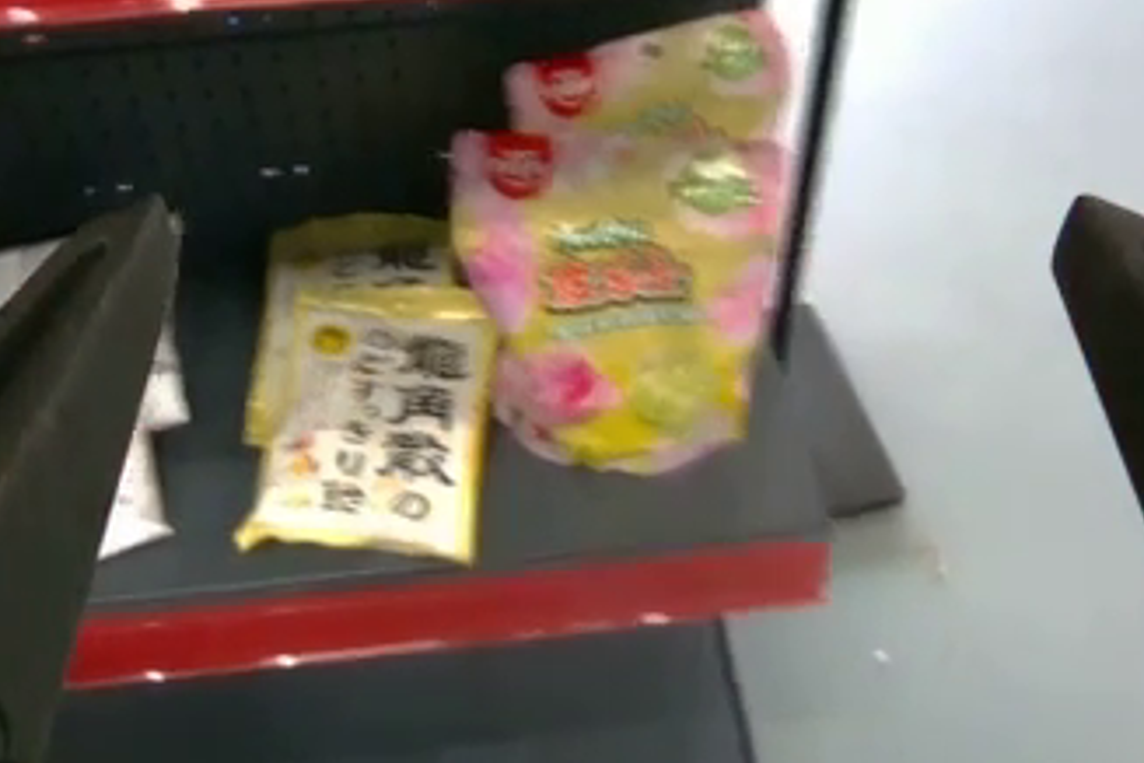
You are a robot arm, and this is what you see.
> how wide would u say the yellow bag at pixel (x=369, y=435) is
A: 12 cm
B: 6 cm
A: 12 cm
> For this image, determine the depth of the pink-and-green bag at pixel (x=638, y=260).
A: 109 cm
B: 62 cm
B: 62 cm
> Find the real distance, not the image one, between the pink-and-green bag at pixel (x=638, y=260) and the yellow bag at pixel (x=369, y=435).
A: 12 cm
B: 8 cm
C: 20 cm
C: 20 cm
